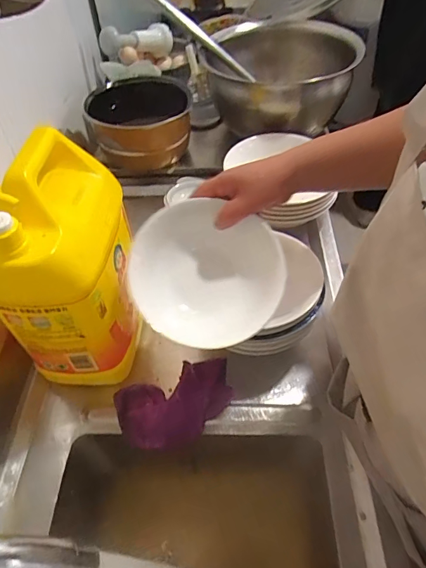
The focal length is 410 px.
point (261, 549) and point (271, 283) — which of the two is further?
point (261, 549)

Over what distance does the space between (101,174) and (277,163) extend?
199mm

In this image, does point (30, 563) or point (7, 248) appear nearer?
point (30, 563)

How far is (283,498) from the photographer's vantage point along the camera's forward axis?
1.947 feet

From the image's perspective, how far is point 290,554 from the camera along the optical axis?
1.814ft

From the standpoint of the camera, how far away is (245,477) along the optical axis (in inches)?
24.20

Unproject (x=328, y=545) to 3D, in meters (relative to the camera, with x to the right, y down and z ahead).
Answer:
(0.154, 0.348, 0.552)

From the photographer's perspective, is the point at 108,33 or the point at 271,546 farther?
the point at 108,33

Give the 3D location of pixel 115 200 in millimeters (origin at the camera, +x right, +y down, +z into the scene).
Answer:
(-112, -96, 474)

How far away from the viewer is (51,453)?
0.517 metres

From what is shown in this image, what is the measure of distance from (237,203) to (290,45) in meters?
0.585

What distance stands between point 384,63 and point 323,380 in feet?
4.443

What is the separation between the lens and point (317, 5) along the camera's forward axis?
134.9cm

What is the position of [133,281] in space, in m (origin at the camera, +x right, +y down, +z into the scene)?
(-0.087, -0.002, 0.456)

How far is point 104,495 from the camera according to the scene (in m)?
0.585

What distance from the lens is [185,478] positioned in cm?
61.4

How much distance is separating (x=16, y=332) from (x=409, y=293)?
16.05 inches

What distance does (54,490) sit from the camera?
49.0cm

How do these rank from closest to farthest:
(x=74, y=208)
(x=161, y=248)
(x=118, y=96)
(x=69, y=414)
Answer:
(x=74, y=208)
(x=161, y=248)
(x=69, y=414)
(x=118, y=96)

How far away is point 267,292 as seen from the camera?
1.615 feet

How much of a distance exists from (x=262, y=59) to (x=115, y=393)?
29.23 inches

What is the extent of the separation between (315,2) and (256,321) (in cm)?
135.6

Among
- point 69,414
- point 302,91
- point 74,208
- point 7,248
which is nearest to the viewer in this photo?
point 7,248
